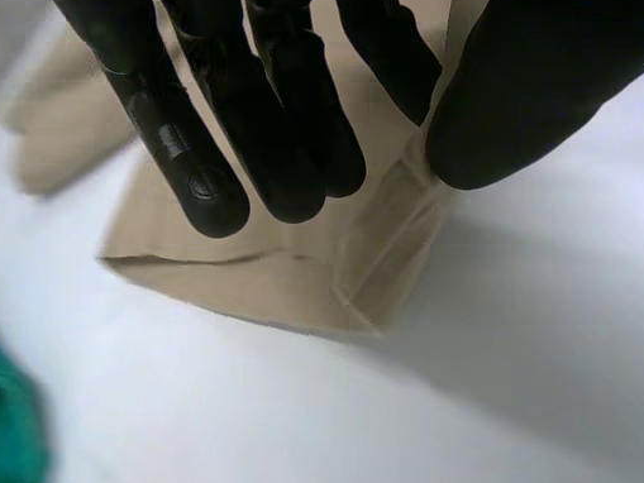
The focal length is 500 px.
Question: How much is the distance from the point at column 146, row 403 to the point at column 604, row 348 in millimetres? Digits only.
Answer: 216

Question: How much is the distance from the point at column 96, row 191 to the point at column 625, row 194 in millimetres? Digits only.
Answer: 347

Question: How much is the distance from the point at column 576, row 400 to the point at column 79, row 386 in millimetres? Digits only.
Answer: 264

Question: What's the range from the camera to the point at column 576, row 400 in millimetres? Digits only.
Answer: 172

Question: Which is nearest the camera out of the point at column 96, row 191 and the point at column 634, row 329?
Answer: point at column 634, row 329

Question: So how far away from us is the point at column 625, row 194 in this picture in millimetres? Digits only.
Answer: 191

